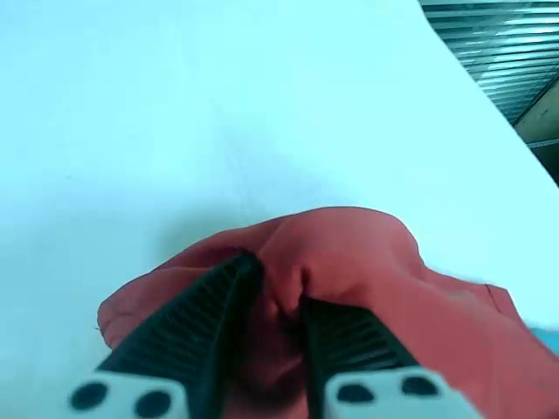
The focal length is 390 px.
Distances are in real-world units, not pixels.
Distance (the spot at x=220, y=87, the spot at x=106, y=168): 13 cm
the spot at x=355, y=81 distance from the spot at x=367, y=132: 7 cm
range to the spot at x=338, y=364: 9 cm
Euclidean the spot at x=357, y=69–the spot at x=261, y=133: 15 cm
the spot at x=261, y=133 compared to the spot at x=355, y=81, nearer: the spot at x=261, y=133
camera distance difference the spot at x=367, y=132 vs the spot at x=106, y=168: 8 cm
